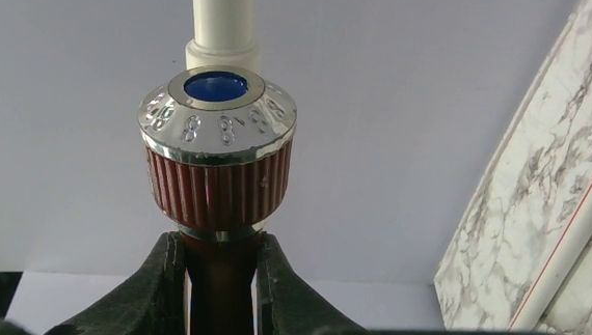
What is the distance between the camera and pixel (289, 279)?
10.3cm
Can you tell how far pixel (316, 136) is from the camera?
71.4cm
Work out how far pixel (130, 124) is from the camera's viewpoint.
67.7cm
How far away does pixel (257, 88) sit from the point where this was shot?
12.0cm
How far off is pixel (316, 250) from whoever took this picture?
92.9cm
